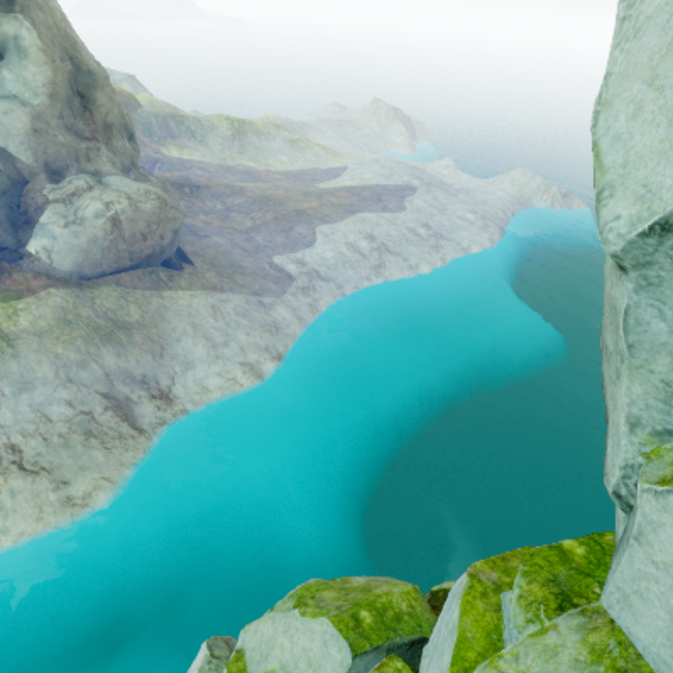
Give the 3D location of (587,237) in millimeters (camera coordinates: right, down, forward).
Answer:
(31309, -12201, 65042)

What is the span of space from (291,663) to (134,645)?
15010 mm

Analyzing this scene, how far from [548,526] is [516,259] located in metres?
32.0

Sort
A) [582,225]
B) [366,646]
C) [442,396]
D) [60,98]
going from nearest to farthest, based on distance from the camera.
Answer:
1. [366,646]
2. [60,98]
3. [442,396]
4. [582,225]

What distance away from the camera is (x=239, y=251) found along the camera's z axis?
133 ft

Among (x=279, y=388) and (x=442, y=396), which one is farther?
(x=442, y=396)

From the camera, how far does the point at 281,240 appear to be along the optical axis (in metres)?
44.4

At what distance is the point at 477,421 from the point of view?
3866 cm

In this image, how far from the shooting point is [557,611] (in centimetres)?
492

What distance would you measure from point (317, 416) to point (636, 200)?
2865cm

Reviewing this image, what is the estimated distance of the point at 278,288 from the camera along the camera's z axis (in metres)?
39.0

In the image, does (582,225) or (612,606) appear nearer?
(612,606)

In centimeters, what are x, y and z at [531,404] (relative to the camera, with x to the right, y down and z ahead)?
(1545, 541, 4107)

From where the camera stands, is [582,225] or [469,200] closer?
[469,200]

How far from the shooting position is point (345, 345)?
37682mm

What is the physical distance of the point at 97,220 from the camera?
99.3 ft

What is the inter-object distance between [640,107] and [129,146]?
126 feet

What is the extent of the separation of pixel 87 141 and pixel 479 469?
108 feet

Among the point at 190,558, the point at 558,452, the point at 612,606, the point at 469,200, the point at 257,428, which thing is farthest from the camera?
the point at 469,200

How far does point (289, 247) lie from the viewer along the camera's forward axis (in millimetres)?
43834

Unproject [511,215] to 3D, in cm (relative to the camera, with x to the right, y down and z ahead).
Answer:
(2024, -1376, 6094)

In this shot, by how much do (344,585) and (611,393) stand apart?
877cm

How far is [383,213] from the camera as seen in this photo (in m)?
51.2
